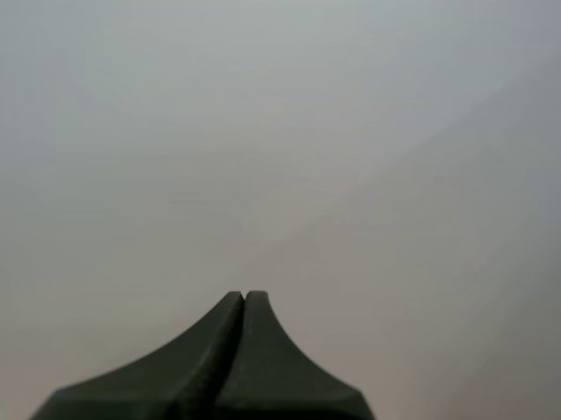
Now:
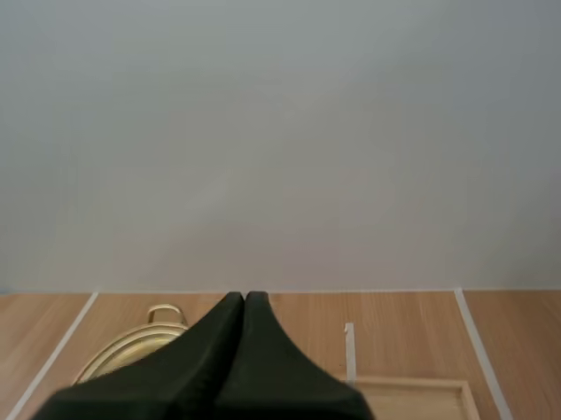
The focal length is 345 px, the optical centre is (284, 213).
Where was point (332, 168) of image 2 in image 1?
[277, 301]
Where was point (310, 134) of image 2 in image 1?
[259, 270]
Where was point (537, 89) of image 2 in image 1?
[447, 251]
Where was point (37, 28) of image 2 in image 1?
[19, 157]
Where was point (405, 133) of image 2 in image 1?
[343, 276]
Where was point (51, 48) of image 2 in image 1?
[27, 173]
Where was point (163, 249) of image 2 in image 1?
[94, 370]
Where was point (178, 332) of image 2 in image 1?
out of view
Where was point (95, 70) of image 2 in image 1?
[64, 195]
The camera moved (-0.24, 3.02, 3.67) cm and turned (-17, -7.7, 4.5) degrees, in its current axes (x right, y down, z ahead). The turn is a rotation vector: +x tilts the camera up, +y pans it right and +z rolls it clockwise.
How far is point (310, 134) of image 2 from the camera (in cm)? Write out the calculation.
In image 1: (259, 270)
Lens distortion: small
Corrected for the turn = (259, 270) rotated by (17, 7.7, -4.5) degrees = (306, 167)
Shift in y = 167 − 134 = 33 px
Pixels from centre = 167 − 213 = -46 px
Depth = (focal length × move down − pixels from centre × move ahead) / shift = (345 × 3.02 − (-46) × 3.67) / 33 = (1041.9 − (-168.82)) / 33 = 1210.72 / 33 = 36.7 cm
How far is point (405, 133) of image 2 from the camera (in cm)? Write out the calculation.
In image 1: (343, 276)
Lens distortion: small
Corrected for the turn = (343, 276) rotated by (17, 7.7, -4.5) degrees = (393, 166)
Shift in y = 166 − 133 = 33 px
Pixels from centre = 166 − 213 = -47 px
Depth = (focal length × move down − pixels from centre × move ahead) / shift = (345 × 3.02 − (-47) × 3.67) / 33 = (1041.9 − (-172.49)) / 33 = 1214.39 / 33 = 36.8 cm
